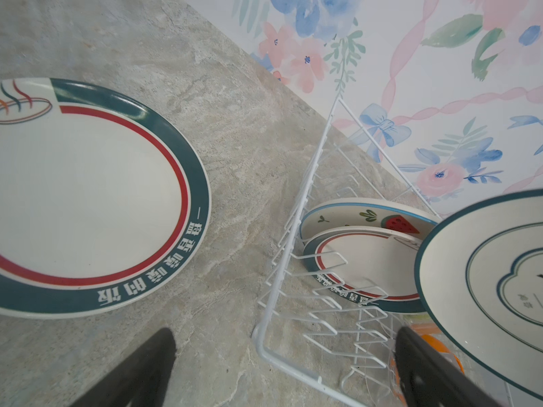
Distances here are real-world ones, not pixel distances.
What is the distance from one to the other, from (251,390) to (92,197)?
23.5 centimetres

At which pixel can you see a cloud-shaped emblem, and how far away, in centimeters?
(528, 282), 15.9 centimeters

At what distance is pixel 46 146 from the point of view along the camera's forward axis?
213 millimetres

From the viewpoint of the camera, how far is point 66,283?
0.182 meters

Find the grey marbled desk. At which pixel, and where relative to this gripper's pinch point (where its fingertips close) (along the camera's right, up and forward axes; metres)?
(240, 169), offset (-0.048, 0.098, 0.242)

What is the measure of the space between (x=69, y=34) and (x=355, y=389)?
1.773ft

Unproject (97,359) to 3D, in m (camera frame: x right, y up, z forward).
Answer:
(-0.136, -0.115, 0.185)

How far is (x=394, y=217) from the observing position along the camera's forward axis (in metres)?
0.210

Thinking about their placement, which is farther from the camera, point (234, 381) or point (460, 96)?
point (460, 96)

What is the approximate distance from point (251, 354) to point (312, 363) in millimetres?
90

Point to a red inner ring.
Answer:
(184, 197)

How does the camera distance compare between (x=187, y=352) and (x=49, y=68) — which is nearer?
(x=187, y=352)

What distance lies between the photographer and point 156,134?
25.9 centimetres

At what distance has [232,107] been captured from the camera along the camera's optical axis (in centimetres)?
37.3

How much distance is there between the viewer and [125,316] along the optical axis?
0.668 feet

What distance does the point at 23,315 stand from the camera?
156 mm

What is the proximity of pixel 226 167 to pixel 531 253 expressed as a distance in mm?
312

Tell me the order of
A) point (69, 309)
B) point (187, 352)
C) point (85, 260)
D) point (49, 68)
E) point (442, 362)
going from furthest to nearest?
point (49, 68) > point (187, 352) > point (85, 260) > point (69, 309) > point (442, 362)

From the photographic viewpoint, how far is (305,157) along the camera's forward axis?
0.434 m

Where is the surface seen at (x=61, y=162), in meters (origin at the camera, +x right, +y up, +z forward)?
(-0.184, 0.033, 0.214)
